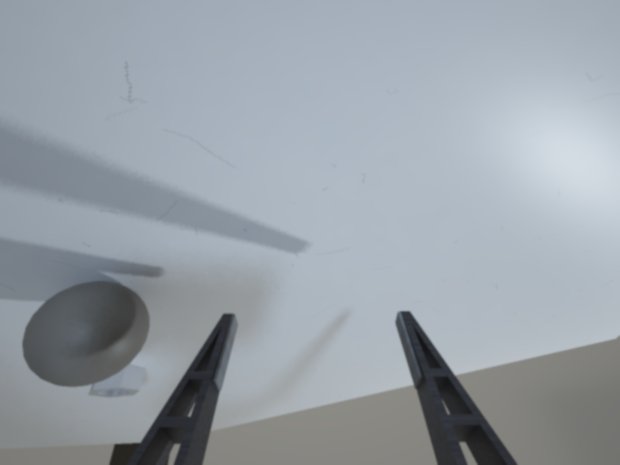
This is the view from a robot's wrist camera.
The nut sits 18.7 centimetres from the gripper's fingertips.
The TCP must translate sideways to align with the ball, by 8.7 centimetres left.
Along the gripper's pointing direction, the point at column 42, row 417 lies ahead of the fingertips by 5.9 centimetres.
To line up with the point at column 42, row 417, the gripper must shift left.
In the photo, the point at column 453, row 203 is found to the right of the gripper.
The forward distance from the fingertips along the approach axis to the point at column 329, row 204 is 1.2 centimetres.
